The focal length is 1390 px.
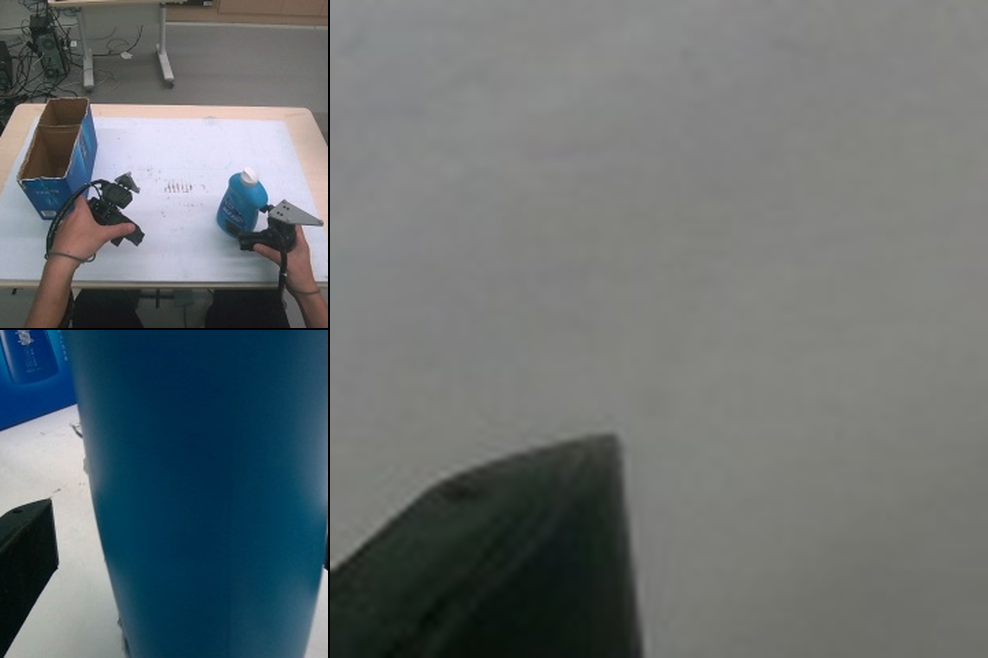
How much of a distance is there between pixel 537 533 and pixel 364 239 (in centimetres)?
9.9

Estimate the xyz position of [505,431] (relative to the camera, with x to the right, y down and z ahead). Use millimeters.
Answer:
(-17, 12, 177)

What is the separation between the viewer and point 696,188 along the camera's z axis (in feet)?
0.56

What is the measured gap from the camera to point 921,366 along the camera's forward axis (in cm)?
16.7

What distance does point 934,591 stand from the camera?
166 millimetres

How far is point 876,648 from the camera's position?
0.17m

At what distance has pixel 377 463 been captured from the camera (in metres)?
0.18

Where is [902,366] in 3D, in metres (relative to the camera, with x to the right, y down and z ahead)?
(0.029, 0.005, 0.167)

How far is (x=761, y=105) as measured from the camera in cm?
17.0

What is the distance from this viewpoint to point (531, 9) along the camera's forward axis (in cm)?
17.6

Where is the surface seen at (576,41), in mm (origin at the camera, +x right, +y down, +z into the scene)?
(-8, -34, 175)

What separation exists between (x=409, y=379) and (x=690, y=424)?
0.03 metres

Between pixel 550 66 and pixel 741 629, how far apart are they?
0.231ft

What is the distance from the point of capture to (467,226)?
0.583 ft

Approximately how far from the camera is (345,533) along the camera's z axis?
0.18 meters
